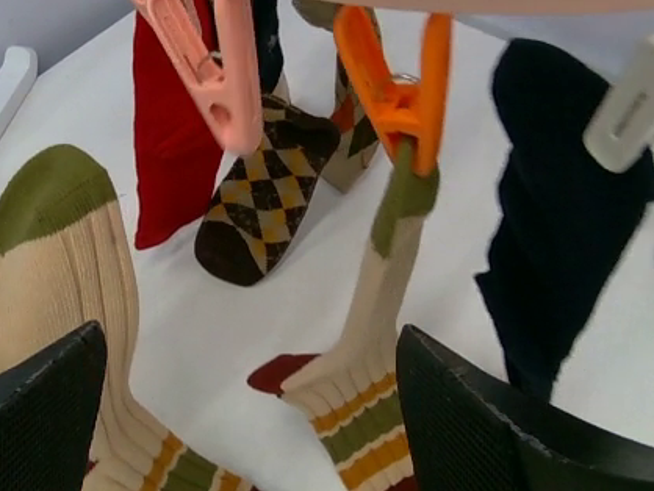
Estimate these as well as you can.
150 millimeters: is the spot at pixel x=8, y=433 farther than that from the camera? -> Nope
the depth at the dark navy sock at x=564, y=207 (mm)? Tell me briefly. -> The dark navy sock at x=564, y=207 has a depth from the camera of 204 millimeters.
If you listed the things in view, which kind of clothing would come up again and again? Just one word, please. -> Socks
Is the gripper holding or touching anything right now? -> No, its fingers are open and don't appear to be gripping anything.
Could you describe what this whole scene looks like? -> Several socks in different colours and patterns are seen against a pale background, with plastic clothes pegs near the top of the view. One cream sock with green and mustard stripes hangs from an orange peg. Two dark gripper fingers reach in from the bottom.
